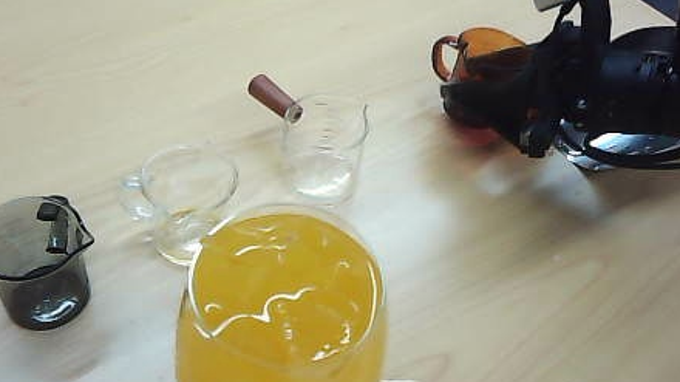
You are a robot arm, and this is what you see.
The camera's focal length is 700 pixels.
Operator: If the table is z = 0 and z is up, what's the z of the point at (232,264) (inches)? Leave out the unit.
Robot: 8.0
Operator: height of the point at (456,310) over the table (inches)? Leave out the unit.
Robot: 0.0
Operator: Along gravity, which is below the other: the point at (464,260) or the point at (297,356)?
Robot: point at (464,260)
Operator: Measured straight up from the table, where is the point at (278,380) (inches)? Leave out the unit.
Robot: 7.7
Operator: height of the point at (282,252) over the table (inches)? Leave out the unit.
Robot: 8.0
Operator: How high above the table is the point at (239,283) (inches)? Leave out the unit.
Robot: 8.0
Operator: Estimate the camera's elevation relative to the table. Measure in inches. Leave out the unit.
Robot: 15.4
